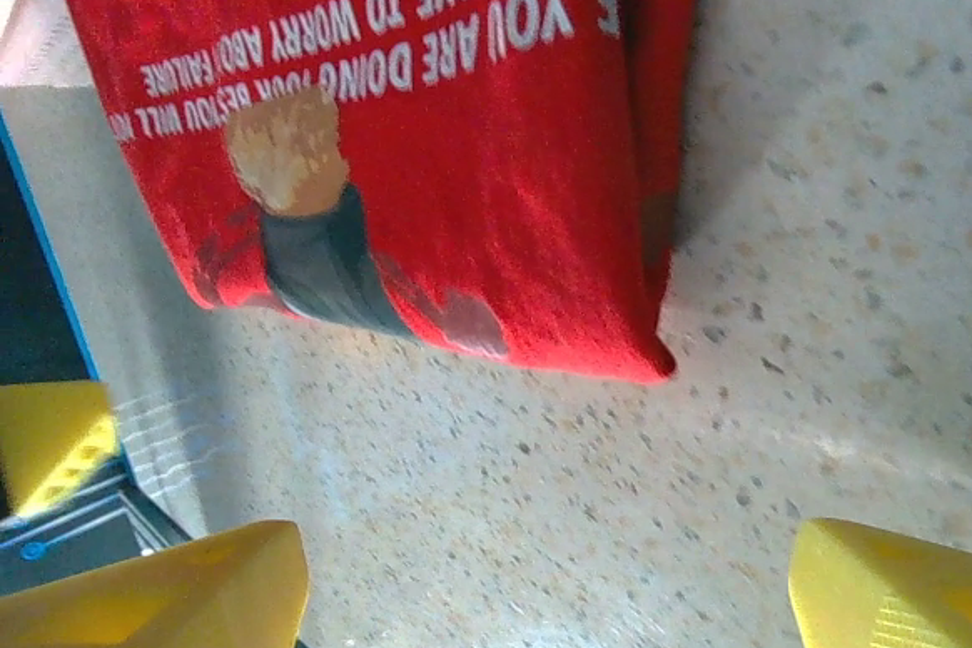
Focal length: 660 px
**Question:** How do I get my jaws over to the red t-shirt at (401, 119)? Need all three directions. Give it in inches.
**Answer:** Left 1.2 inches, up 1.9 inches, forward 2.7 inches

